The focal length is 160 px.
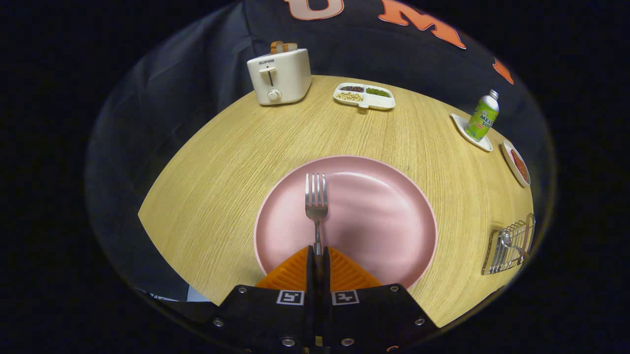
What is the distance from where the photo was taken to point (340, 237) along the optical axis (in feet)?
0.556

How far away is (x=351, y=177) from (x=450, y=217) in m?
0.169

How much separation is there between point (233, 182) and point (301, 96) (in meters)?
0.285

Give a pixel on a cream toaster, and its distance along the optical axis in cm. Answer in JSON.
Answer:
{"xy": [279, 76], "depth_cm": 27.1}

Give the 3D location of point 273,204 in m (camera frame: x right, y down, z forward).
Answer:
(-0.051, 0.027, 0.176)

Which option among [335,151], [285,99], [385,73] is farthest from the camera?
[385,73]

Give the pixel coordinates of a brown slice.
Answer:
(278, 45)

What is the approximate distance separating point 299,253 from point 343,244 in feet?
0.192

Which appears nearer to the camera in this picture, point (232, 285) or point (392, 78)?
point (232, 285)

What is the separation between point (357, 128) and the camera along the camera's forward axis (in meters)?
0.286

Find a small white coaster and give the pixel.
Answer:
[460,124]

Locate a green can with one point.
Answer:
(483, 115)

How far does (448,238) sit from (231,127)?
1.563 feet

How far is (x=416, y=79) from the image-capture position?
41.1 cm

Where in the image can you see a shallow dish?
(516, 163)

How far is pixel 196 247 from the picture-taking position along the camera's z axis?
16.5 cm

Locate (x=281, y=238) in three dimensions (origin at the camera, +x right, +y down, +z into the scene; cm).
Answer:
(-4.1, 7.0, 16.7)

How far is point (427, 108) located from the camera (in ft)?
1.124

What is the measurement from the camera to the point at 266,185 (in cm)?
22.1

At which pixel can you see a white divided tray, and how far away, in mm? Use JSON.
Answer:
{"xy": [365, 96], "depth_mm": 340}

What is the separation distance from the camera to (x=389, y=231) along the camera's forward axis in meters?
0.168

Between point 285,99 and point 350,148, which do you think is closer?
point 350,148

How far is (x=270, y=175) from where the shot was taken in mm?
231
